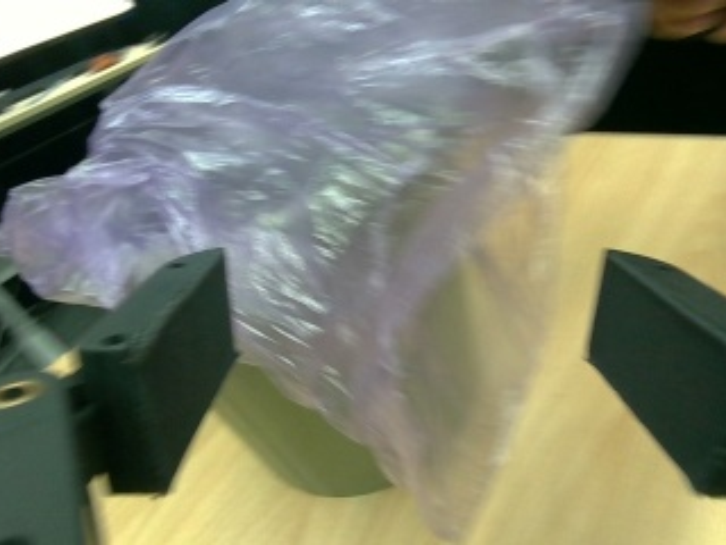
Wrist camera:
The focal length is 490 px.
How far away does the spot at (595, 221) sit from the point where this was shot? approx. 428 mm
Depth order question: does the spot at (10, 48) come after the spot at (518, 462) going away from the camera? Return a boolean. true
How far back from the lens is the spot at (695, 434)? approx. 73 mm
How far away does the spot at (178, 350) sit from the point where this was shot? approx. 78 mm
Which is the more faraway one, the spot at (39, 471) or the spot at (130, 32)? the spot at (130, 32)
